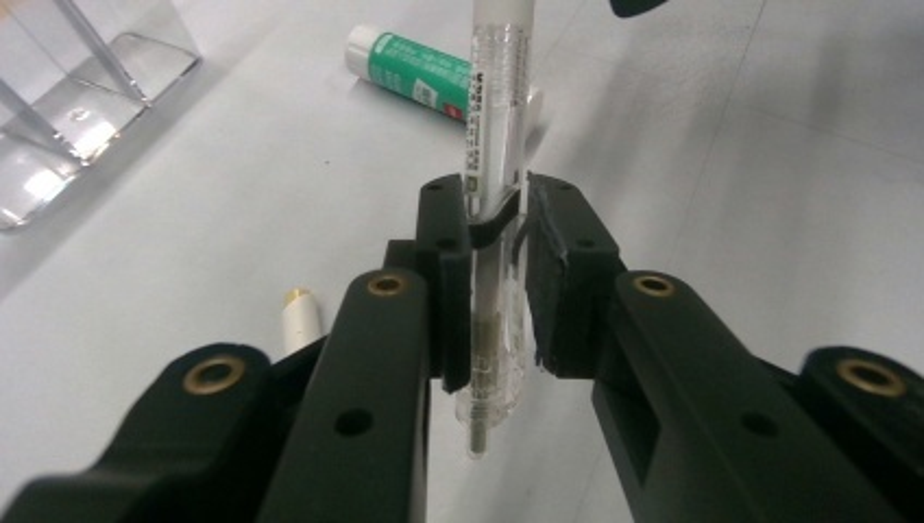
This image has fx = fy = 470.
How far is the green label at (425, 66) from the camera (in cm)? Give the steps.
Physical size: about 2.3 cm
Edge pixels: (412, 97), (433, 49)
Size in the image = sqrt((433 - 412)^2 + (97 - 49)^2) = 52 px
Depth = focal length * physical size / size in the image = 470 * 2.3 / 52 = 20.8 cm
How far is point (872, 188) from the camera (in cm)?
20.0
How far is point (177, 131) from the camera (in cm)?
22.6
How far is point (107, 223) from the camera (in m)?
0.201
